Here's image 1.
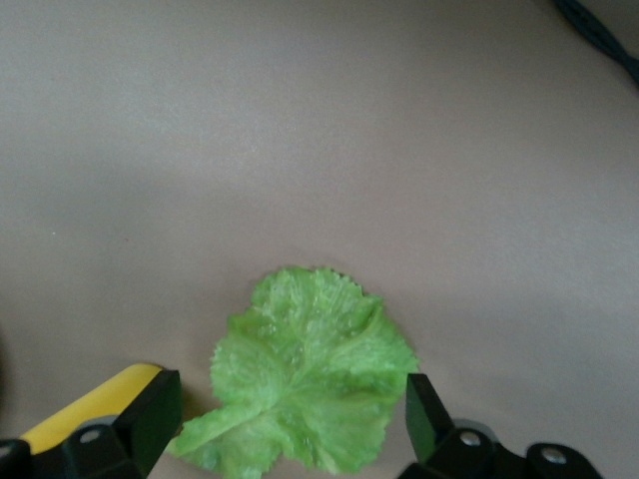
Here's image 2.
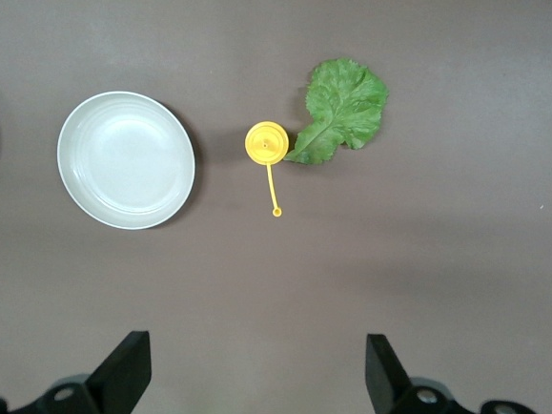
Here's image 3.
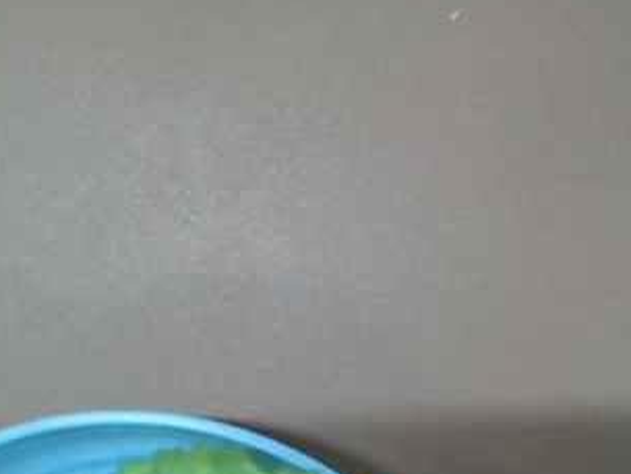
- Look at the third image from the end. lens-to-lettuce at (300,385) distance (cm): 23.4
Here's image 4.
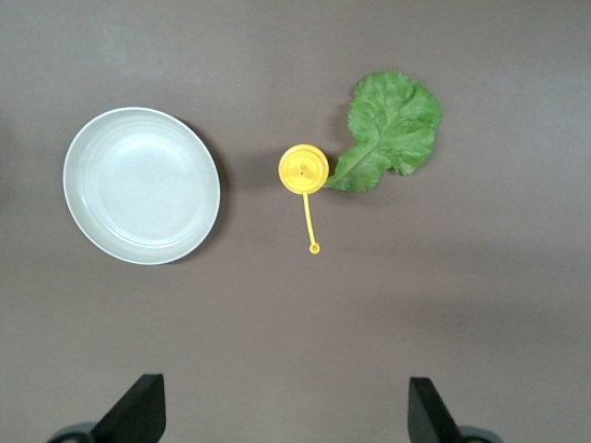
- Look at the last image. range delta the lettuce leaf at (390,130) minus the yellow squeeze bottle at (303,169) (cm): 12.6
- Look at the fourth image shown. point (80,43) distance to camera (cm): 52.8
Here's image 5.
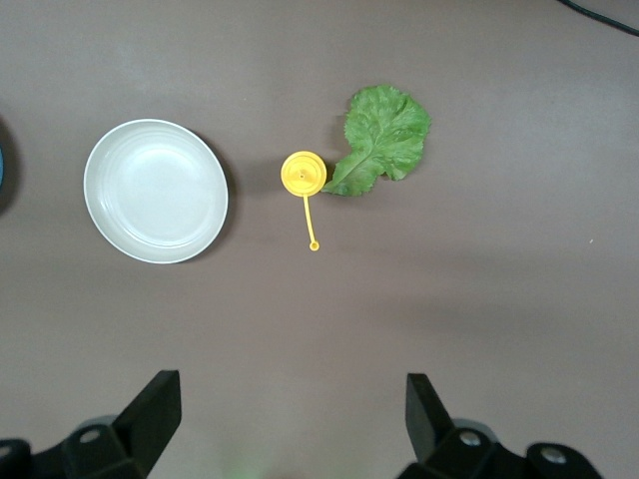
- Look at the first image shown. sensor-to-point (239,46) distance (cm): 23.8
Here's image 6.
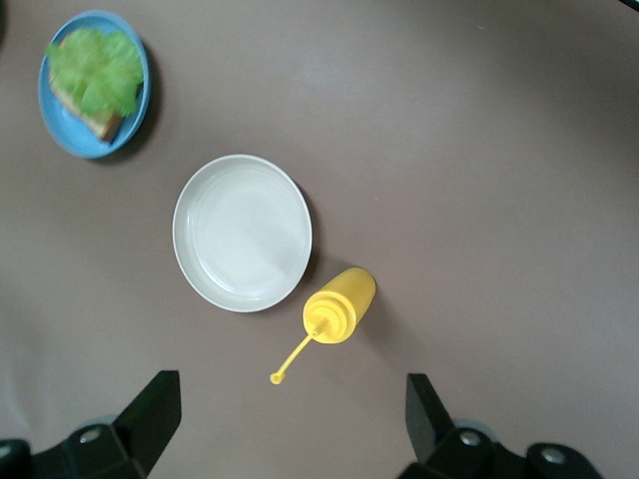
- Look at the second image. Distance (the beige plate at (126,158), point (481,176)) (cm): 53.0
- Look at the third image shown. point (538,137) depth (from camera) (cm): 21.9
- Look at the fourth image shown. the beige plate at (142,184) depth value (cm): 55.2
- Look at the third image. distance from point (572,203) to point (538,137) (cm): 2.1
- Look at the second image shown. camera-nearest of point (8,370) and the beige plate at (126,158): beige plate at (126,158)
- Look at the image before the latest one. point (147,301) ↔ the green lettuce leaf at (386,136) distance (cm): 42.8
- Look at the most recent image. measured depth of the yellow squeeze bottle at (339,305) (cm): 32.7
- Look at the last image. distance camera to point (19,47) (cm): 61.4
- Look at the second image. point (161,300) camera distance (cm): 60.7
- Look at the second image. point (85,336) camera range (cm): 62.7
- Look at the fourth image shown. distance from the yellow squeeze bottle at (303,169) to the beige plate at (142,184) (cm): 26.3
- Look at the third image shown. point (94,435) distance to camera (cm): 20.0
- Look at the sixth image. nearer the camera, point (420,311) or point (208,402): point (420,311)
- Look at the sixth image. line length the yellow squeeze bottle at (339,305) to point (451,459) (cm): 23.3
